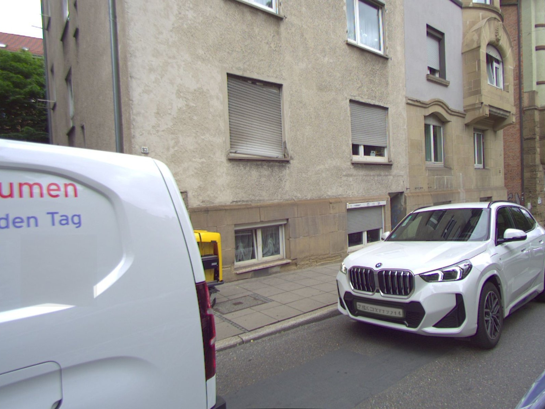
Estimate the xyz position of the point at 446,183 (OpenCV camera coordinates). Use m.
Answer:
(6.65, -0.75, 12.51)

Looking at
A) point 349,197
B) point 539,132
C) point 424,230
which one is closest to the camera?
point 424,230

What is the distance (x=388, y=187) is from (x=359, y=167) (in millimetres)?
1449

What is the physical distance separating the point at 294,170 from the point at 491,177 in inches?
468

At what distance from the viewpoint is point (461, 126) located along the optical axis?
13.3 metres

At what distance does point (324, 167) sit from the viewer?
8.59m

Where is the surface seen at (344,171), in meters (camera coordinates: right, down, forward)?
(1.98, -0.86, 9.04)

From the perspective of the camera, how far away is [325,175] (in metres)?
8.62

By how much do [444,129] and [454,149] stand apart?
0.85m

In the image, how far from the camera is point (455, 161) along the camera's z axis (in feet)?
42.6

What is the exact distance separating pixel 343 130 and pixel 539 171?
17.1m

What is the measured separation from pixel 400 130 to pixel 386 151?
0.91 meters

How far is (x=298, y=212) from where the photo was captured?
7.92m

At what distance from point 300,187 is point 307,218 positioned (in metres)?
0.73

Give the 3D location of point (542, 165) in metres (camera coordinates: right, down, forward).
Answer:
(16.08, -2.24, 19.36)

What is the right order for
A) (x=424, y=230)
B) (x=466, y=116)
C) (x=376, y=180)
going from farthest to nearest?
1. (x=466, y=116)
2. (x=376, y=180)
3. (x=424, y=230)

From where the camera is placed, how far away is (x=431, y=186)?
11817mm

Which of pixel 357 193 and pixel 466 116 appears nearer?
pixel 357 193

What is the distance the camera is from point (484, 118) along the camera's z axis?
14573 millimetres

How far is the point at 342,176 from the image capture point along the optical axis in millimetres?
8991

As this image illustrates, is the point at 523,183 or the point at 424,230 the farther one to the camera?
the point at 523,183

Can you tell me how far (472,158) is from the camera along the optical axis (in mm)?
13902

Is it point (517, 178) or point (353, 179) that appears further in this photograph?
point (517, 178)
